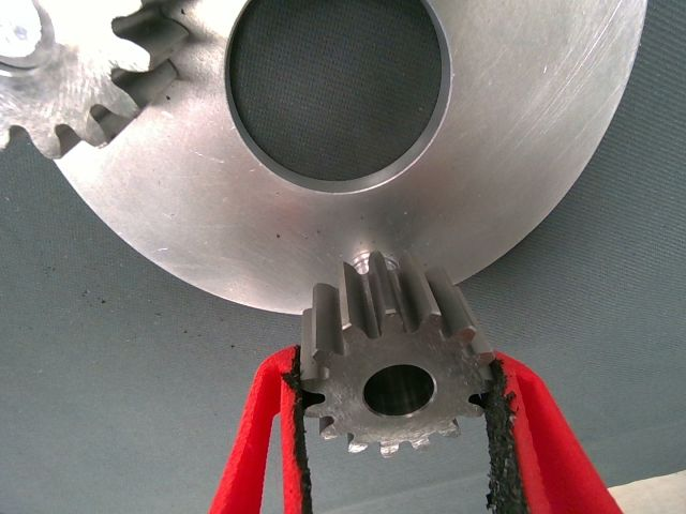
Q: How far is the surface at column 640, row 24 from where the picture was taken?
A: Close to 9 cm.
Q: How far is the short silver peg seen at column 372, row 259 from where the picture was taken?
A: Close to 9 cm.
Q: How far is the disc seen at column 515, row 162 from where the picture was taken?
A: Close to 11 cm.
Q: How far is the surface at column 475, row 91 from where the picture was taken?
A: Close to 9 cm.
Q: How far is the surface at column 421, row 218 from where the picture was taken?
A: Close to 11 cm.
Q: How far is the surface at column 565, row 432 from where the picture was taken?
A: Close to 7 cm.
